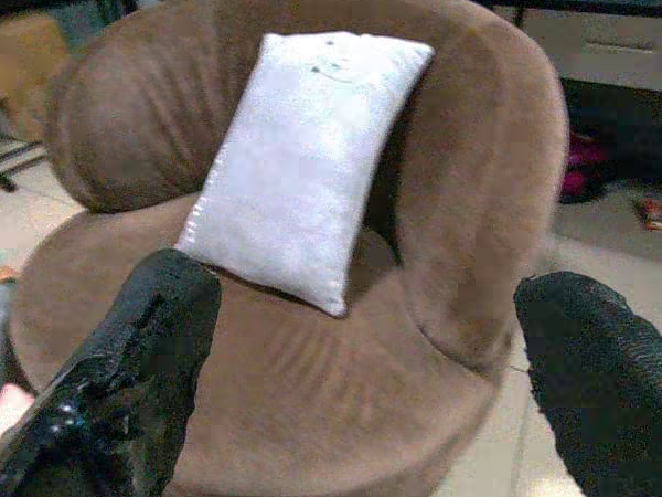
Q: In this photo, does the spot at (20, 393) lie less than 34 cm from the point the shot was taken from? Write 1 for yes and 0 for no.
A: 0
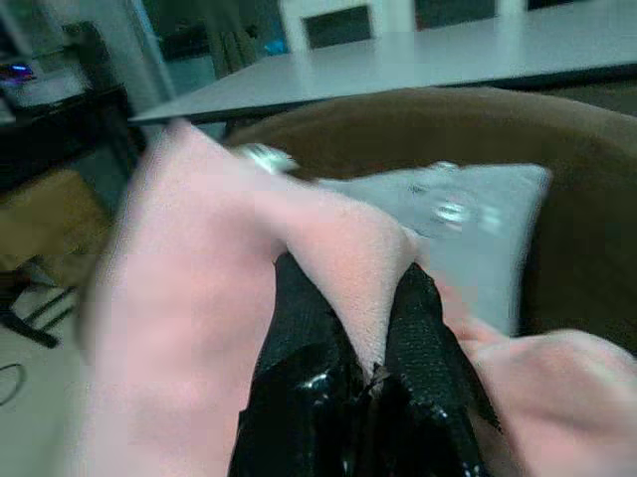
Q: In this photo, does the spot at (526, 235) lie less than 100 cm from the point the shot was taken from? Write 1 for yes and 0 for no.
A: 1
